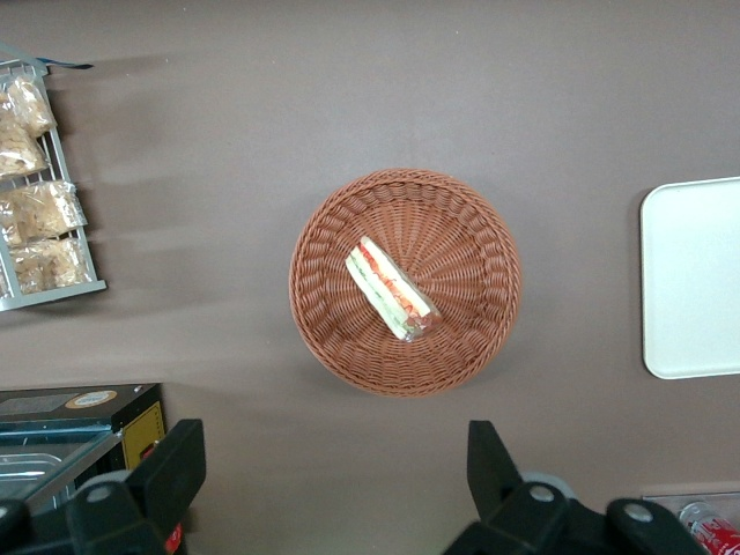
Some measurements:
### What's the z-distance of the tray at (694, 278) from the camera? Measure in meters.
0.603

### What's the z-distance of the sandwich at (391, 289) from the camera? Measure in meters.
0.527

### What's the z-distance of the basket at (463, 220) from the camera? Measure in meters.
0.587

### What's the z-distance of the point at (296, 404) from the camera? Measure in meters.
0.656

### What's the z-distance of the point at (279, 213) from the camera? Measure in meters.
0.620

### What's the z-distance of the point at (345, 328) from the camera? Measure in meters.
0.625

